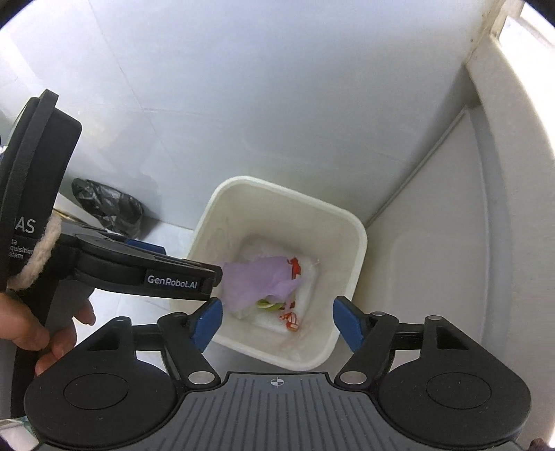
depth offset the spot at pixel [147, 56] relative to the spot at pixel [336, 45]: 4 cm.
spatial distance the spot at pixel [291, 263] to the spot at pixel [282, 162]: 22 cm.
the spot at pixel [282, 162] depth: 32 cm.
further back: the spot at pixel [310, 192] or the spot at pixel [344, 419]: The spot at pixel [310, 192].
